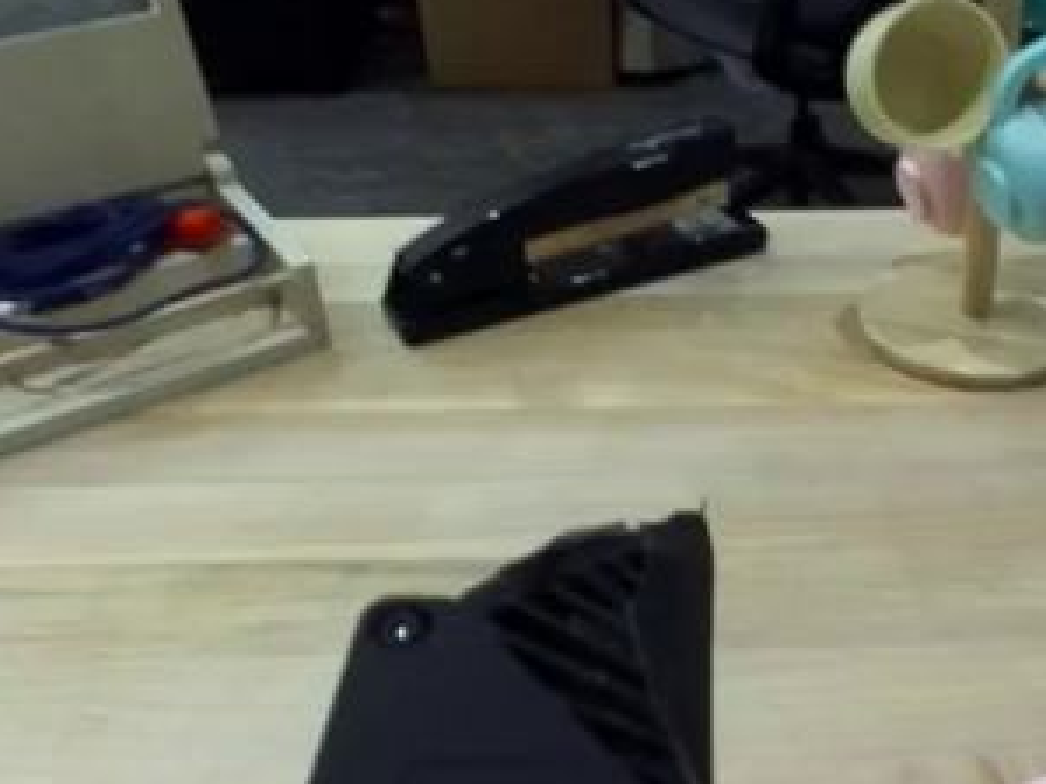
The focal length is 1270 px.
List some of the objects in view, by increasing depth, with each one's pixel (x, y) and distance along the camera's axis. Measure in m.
pink mug: [935, 187]; 0.511 m
black stapler: [648, 208]; 0.582 m

